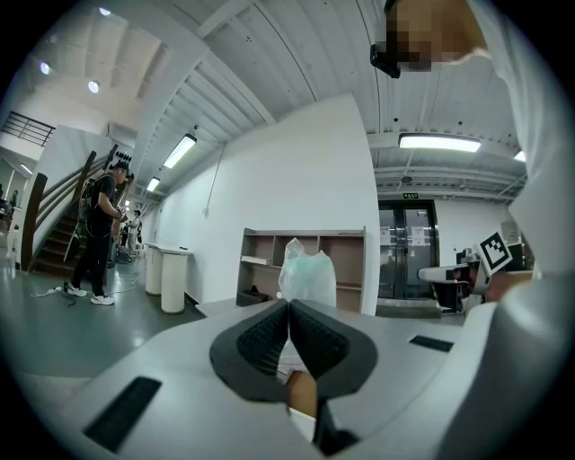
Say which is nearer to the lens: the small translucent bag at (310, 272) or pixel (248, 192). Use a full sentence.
From the camera's viewpoint, the closer of the small translucent bag at (310, 272) and pixel (248, 192) is the small translucent bag at (310, 272).
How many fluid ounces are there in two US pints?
There are 32 US fluid ounces in two US pints.
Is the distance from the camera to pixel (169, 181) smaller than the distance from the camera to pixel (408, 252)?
no
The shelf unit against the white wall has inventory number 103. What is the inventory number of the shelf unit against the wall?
The shelf unit's inventory number is 103.
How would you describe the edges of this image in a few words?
Dark and curved, with fisheye distortion
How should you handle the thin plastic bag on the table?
Grip it gently near the top and lift it slowly so that it doesn't tear or spill anything inside.
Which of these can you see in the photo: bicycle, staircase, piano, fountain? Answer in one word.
Staircase
